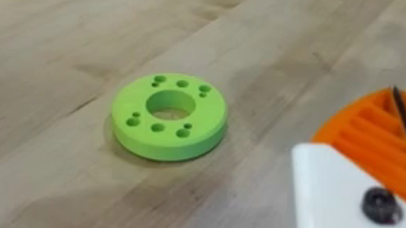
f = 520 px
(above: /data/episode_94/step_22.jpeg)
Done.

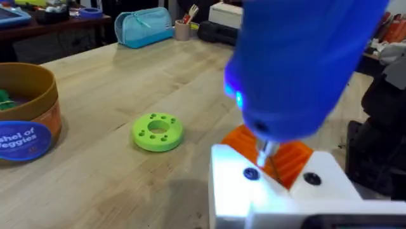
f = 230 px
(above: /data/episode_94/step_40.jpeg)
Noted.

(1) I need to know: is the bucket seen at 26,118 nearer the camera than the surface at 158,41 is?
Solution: yes
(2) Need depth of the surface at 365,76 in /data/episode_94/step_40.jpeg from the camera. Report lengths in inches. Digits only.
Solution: 31.6
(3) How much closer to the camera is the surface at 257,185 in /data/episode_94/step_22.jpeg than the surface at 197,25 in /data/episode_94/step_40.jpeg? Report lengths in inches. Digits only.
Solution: 23.0
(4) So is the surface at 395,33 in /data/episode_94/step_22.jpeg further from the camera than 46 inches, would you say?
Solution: no
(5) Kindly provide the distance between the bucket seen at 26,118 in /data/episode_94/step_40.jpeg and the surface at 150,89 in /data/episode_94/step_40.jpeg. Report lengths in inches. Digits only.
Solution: 10.8
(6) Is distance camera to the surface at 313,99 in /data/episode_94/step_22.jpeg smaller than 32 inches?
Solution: yes
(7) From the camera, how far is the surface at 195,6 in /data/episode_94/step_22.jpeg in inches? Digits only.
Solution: 22.9
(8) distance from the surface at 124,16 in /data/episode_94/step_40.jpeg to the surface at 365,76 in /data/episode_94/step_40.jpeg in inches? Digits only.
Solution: 32.5
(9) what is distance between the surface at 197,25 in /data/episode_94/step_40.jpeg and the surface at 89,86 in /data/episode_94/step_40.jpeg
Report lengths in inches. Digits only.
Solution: 23.4
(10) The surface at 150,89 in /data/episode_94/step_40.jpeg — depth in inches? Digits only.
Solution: 21.5
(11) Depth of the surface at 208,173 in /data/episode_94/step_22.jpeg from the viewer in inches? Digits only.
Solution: 15.3
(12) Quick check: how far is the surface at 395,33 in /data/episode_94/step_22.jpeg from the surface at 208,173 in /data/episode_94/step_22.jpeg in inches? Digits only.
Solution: 11.8
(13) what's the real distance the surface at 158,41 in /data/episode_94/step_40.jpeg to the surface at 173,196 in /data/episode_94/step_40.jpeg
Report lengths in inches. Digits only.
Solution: 24.8
